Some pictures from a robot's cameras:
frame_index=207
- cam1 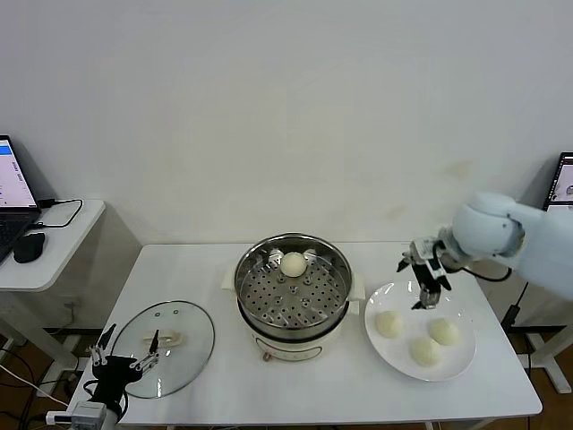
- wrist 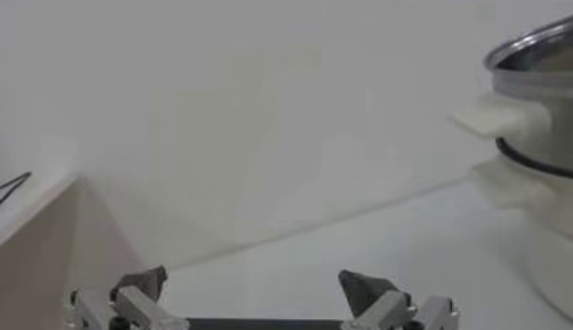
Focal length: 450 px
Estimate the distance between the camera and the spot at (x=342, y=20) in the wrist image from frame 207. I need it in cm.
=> Estimated at 62.6 cm.
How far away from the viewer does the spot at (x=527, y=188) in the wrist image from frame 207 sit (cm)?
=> Depth: 36.2 cm.
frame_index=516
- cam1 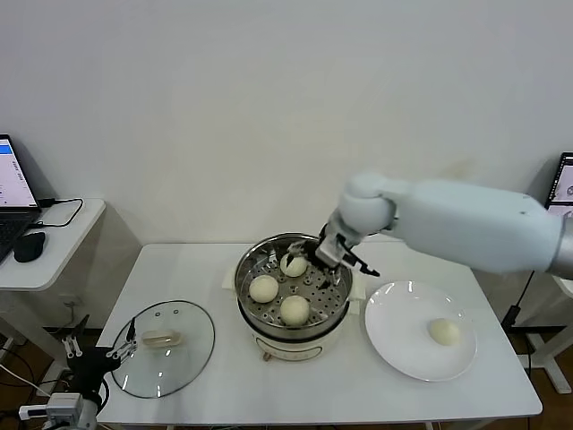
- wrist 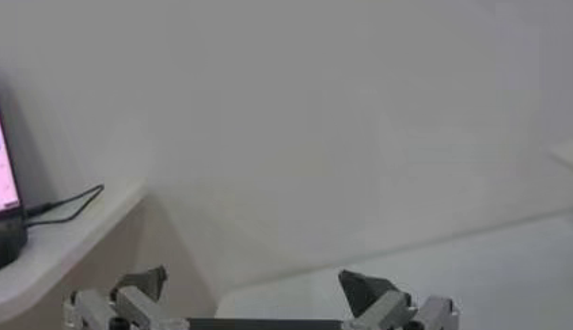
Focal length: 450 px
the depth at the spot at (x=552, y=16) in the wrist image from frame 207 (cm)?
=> That's 64.8 cm.
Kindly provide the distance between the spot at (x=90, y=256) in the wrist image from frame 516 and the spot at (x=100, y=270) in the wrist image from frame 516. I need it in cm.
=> Around 3.0 cm, point to point.
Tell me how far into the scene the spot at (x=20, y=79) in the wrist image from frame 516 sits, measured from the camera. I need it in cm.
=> The camera is 64.9 cm from the spot at (x=20, y=79) in the wrist image from frame 516.
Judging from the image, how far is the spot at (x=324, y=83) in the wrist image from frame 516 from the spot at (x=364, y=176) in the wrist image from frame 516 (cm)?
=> I get 14.6 cm.
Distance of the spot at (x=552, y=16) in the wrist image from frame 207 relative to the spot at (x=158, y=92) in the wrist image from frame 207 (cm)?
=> Roughly 55.6 cm in a straight line.
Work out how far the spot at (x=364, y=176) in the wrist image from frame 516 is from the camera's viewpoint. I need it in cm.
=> That's 66.5 cm.
